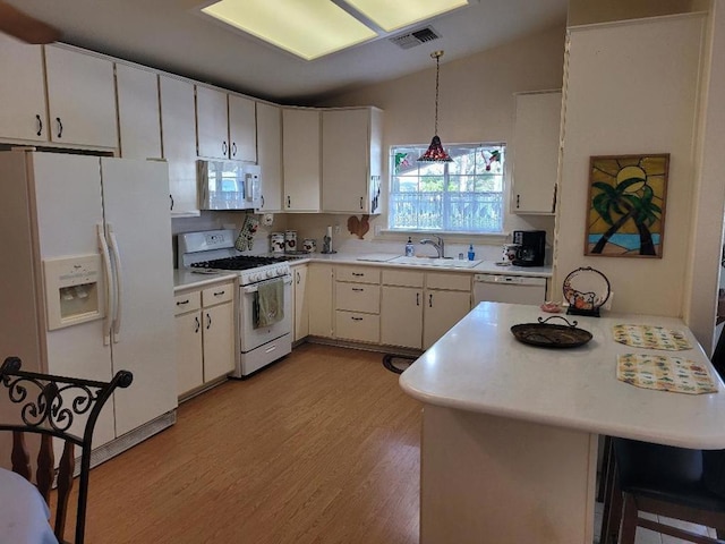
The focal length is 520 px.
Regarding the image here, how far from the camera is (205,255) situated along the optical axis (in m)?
4.50

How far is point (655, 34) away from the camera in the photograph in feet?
8.05

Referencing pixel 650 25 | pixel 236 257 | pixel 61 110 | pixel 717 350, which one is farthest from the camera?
pixel 236 257

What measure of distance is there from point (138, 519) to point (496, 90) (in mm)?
4244

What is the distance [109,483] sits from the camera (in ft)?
8.76

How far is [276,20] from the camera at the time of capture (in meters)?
3.48

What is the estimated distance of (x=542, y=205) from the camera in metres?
4.27

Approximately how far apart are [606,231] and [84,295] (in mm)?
2714

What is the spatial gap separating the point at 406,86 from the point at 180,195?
2490 mm

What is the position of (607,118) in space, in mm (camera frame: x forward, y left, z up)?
(2580, -1221, 764)

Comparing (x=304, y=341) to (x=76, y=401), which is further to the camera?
(x=304, y=341)

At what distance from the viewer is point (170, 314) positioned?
318 cm

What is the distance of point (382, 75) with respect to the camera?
4922 millimetres

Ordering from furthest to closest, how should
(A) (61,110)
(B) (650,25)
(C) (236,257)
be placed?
(C) (236,257) → (A) (61,110) → (B) (650,25)

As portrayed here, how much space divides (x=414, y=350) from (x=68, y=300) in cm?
293

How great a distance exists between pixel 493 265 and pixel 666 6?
2.22 metres

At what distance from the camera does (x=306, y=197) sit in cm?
512

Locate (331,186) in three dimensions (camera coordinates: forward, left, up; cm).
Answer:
(509, 31, 84)

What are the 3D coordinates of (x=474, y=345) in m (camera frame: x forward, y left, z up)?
(2.06, -0.44, -0.29)

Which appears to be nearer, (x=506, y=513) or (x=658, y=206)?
(x=506, y=513)

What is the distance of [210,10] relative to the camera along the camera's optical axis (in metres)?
3.11

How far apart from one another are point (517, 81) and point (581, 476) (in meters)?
3.83

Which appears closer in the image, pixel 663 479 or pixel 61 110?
pixel 663 479
